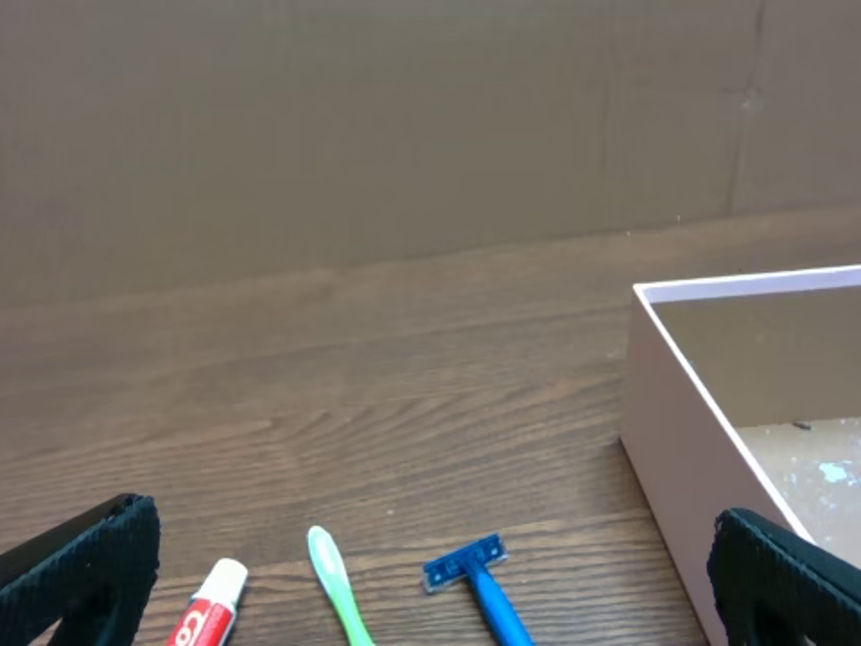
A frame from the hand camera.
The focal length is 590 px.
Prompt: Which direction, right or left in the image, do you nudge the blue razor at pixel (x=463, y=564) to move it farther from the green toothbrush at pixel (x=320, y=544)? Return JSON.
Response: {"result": "right"}

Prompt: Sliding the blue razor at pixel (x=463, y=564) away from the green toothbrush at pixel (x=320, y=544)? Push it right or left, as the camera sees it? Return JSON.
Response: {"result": "right"}

